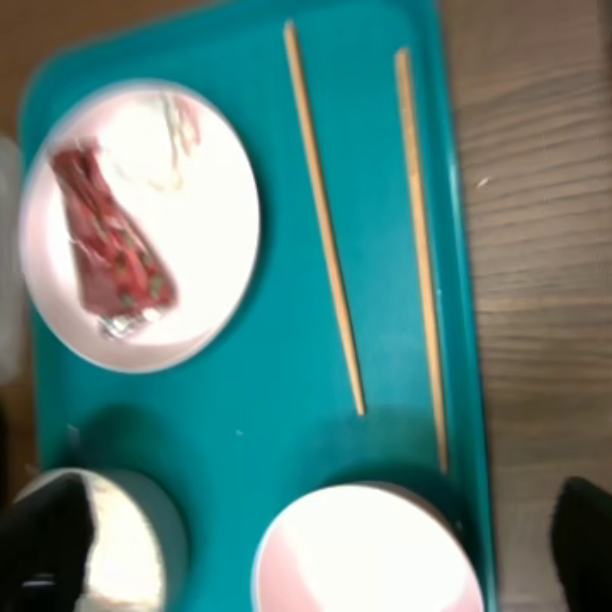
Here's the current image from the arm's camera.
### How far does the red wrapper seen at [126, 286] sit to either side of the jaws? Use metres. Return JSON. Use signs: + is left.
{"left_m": 0.13}

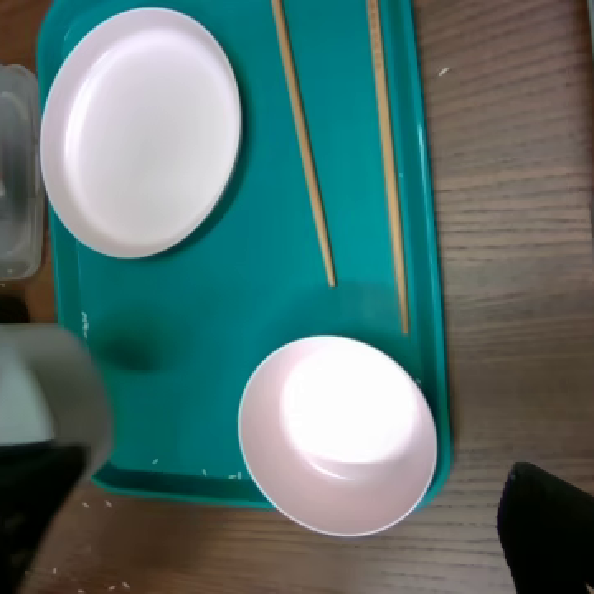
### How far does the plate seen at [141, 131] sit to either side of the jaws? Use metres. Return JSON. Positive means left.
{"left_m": 0.08}

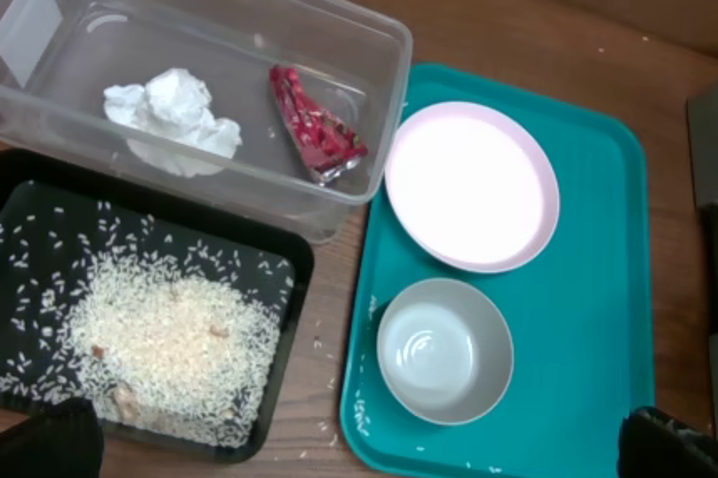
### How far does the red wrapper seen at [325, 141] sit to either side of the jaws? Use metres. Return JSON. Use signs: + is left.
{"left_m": 0.04}

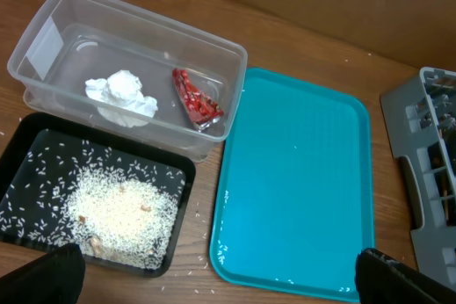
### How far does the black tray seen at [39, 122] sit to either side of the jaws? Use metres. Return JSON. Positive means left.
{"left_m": 0.28}

